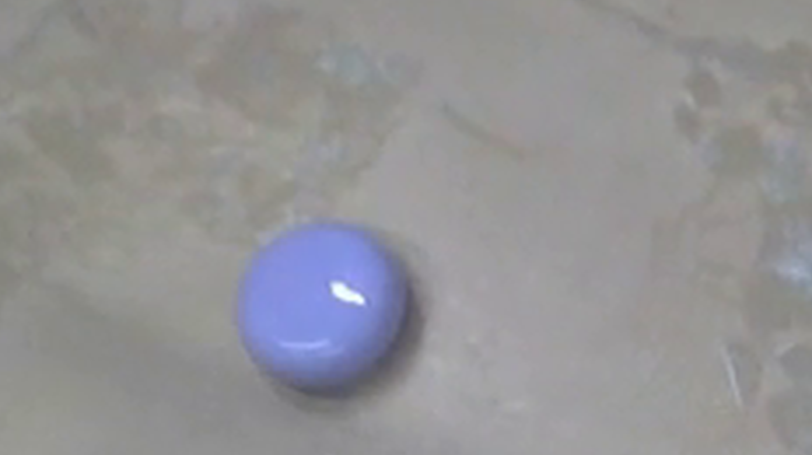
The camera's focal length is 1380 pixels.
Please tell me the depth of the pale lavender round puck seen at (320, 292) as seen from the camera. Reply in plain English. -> The camera is 0.393 m from the pale lavender round puck seen at (320, 292).
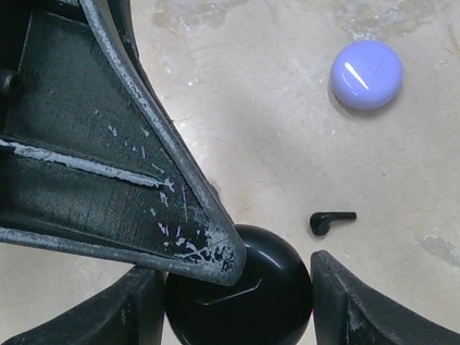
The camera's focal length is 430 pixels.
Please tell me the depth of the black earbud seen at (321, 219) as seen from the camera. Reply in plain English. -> The camera is 0.289 m from the black earbud seen at (321, 219).
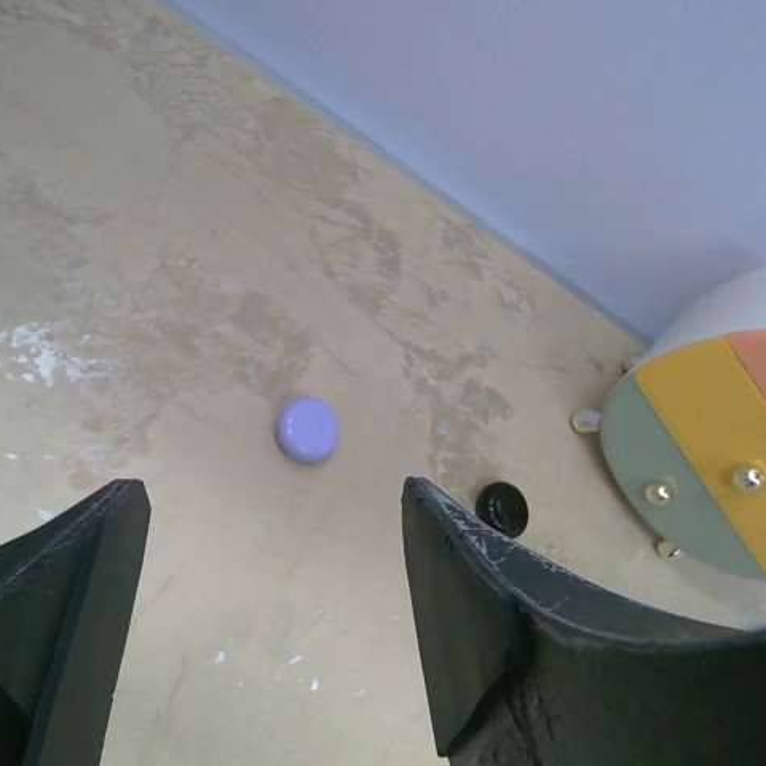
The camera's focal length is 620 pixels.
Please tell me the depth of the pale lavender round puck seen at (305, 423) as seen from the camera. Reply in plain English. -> The camera is 0.460 m from the pale lavender round puck seen at (305, 423).
